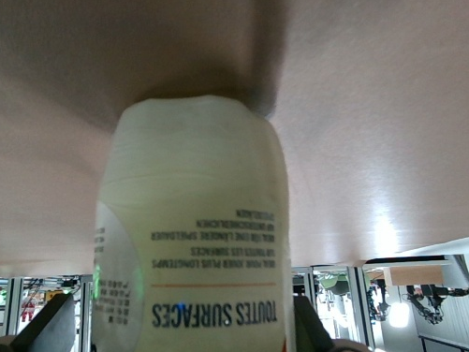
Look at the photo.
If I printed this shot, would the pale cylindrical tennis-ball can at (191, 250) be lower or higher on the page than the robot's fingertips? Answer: higher
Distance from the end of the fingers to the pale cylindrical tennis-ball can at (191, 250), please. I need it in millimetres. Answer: 68
